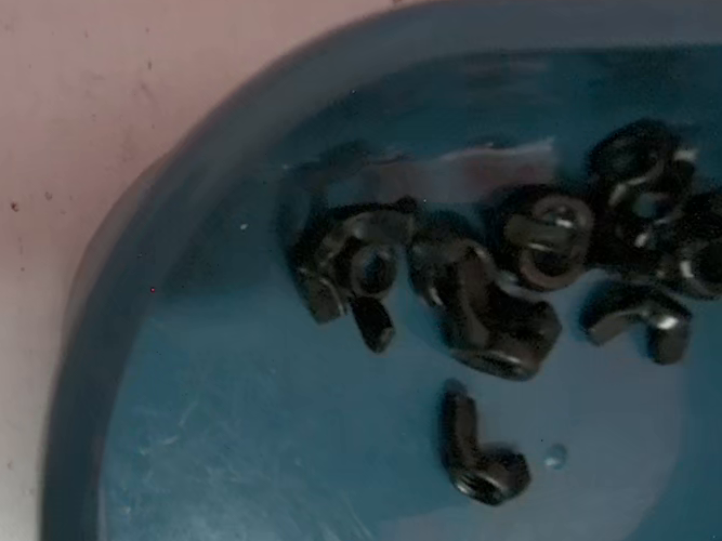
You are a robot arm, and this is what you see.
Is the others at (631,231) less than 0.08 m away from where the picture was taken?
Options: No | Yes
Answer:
No
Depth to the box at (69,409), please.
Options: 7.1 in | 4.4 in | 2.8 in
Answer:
2.8 in
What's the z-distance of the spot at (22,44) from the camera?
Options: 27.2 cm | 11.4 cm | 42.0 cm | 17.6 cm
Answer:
11.4 cm
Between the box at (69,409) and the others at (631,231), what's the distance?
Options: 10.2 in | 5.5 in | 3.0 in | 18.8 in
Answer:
5.5 in
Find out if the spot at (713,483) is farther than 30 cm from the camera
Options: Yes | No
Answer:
No
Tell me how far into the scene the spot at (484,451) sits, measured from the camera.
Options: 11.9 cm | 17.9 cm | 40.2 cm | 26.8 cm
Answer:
17.9 cm
